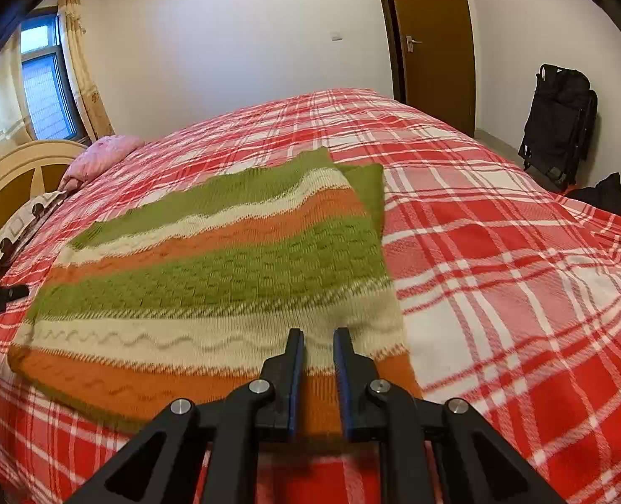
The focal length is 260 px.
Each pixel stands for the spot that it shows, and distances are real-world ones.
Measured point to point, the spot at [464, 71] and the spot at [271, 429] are 109.6 in apart.
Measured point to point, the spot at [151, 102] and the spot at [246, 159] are 88.7 in apart.
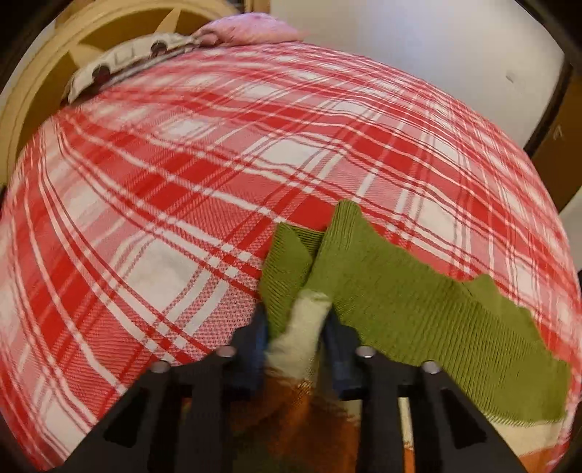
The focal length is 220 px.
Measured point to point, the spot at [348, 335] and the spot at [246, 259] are 3.5 in apart.
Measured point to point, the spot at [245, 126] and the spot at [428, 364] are 11.5 in apart.
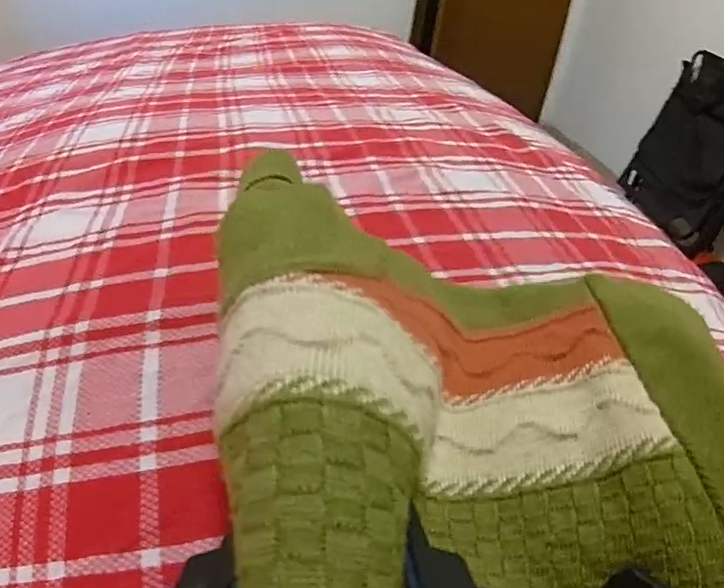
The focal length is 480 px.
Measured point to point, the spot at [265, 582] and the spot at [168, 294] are 7.2 in apart.
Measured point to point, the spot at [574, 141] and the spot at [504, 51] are 23.5 in apart.
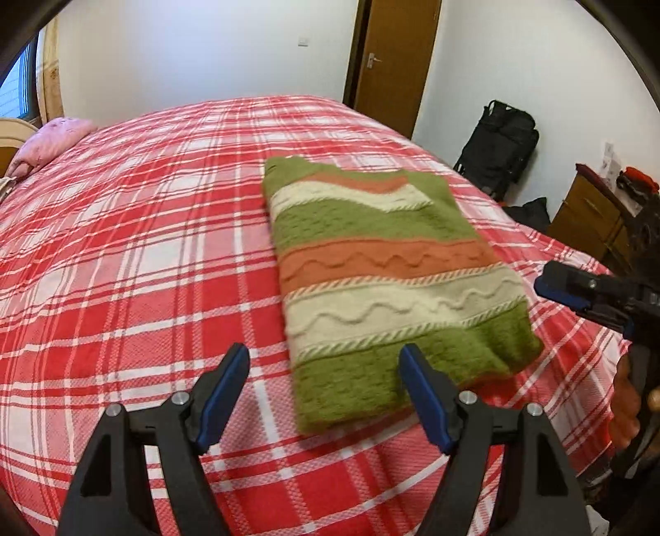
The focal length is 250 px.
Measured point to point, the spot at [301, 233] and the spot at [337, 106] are 33.1 in apart.
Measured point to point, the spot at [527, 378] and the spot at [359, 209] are 8.5 in apart.
